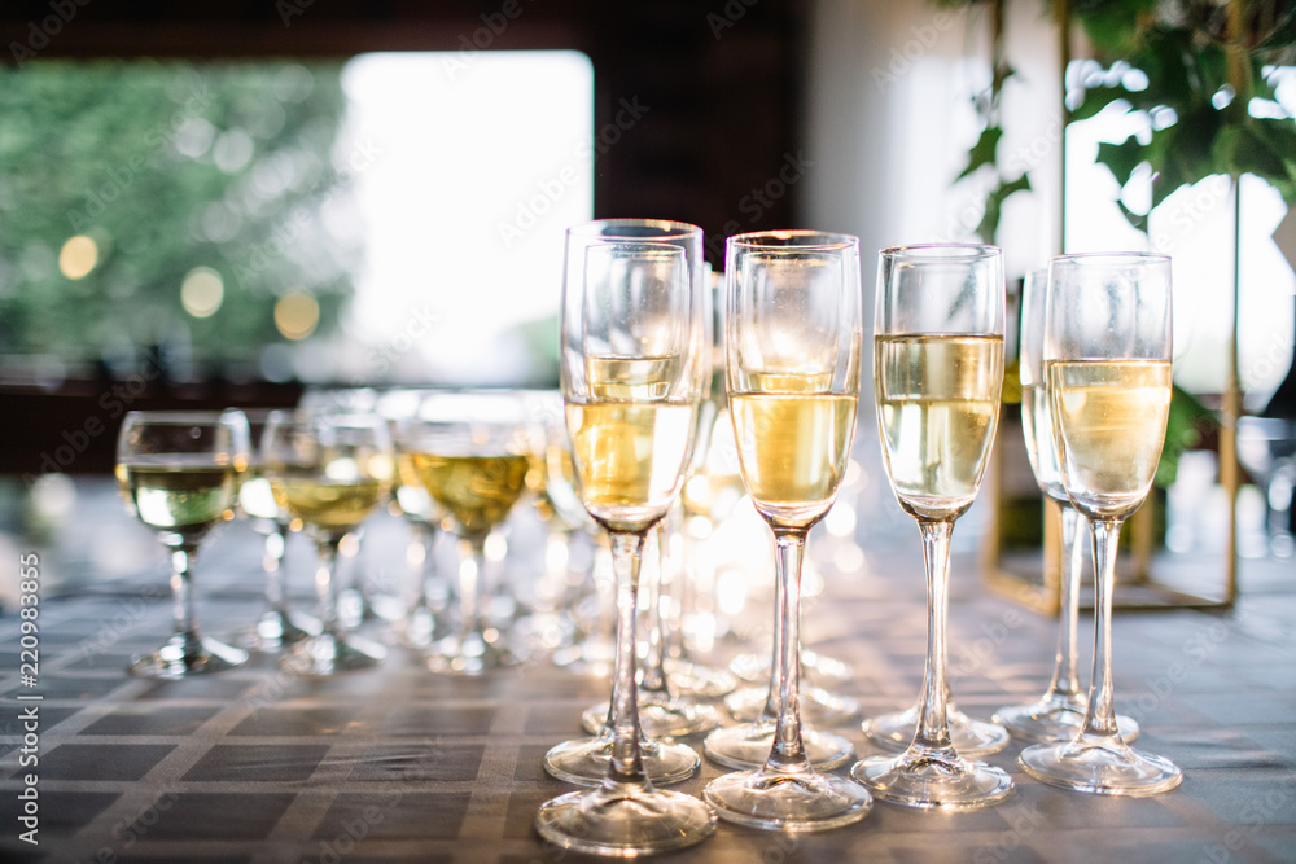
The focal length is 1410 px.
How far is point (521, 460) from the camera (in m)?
0.78
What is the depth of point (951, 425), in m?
0.54
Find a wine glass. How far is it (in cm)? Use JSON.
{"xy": [791, 474], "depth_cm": 52.7}
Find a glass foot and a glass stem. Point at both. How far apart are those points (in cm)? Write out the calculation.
Glass foot: at (787, 801), depth: about 49.9 cm
Glass stem: at (626, 667), depth: about 50.9 cm
Difference in the image plane: about 7.3 cm
Depth difference = 50.9 - 49.9 = 1.0 cm
Distance = sqrt(difference in the image plane^2 + depth difference^2) = sqrt(7.3^2 + 1.0^2) = 7.4 cm
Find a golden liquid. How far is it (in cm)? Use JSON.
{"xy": [937, 417], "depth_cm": 54.0}
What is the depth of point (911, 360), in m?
0.54
